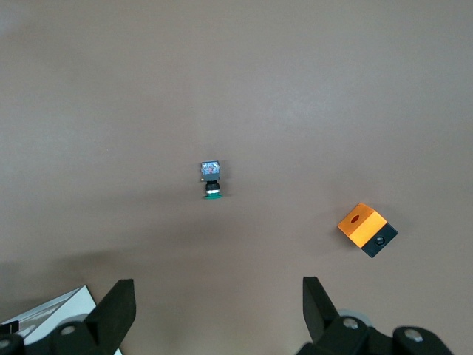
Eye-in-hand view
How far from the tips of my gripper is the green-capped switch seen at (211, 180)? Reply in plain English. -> Looks like 43 centimetres.
